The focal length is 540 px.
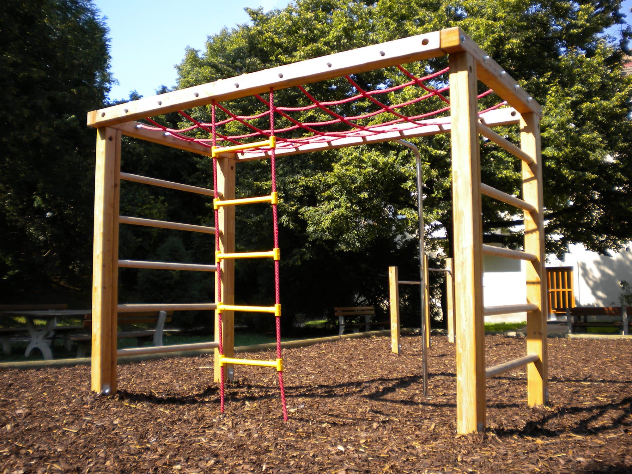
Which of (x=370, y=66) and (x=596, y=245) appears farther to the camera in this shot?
(x=596, y=245)

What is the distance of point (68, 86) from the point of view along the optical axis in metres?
11.9

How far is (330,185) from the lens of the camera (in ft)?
41.1

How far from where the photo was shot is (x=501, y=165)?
1100 centimetres

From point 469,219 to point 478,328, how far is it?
0.64 meters

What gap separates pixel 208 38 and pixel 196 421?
25.8 meters

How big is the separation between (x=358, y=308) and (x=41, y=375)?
29.2ft

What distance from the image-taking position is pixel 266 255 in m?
3.83

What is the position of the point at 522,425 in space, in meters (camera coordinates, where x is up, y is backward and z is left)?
(-1.23, -3.55, -1.35)

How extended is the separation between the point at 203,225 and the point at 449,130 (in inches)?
623

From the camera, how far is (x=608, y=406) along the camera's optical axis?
434cm

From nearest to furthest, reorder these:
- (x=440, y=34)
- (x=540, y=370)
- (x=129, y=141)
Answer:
(x=440, y=34), (x=540, y=370), (x=129, y=141)

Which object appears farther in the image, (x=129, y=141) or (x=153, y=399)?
(x=129, y=141)

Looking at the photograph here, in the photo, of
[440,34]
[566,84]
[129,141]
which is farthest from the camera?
[129,141]

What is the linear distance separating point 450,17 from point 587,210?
5612mm

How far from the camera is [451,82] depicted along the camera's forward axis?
3305mm

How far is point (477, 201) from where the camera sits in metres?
3.22

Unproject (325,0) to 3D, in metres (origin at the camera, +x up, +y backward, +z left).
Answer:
(6.85, -15.77, -0.27)

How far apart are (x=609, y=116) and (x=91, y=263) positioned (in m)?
13.5

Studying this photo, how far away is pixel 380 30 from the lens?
13.2 m

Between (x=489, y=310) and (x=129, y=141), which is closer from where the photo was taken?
(x=489, y=310)

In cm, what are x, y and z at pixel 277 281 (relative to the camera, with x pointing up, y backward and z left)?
(-31, -381, 27)

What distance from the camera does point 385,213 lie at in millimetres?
12117
